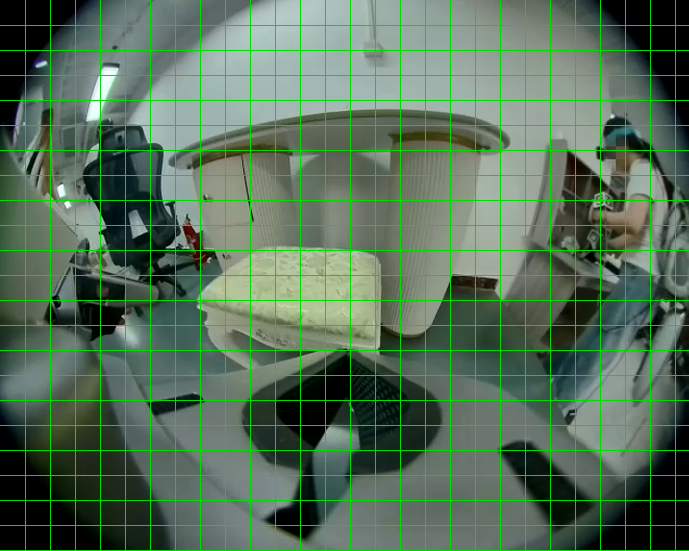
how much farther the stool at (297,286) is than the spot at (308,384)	20 centimeters.
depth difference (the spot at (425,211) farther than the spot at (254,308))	17 centimeters.
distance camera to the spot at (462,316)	76 centimeters.
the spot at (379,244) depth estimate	94 centimeters.
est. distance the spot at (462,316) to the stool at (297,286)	89 centimeters.
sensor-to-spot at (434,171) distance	34 centimeters.
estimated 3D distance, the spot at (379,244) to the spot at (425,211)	54 centimeters.
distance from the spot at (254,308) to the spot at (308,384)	21 centimeters.
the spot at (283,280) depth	28 centimeters.
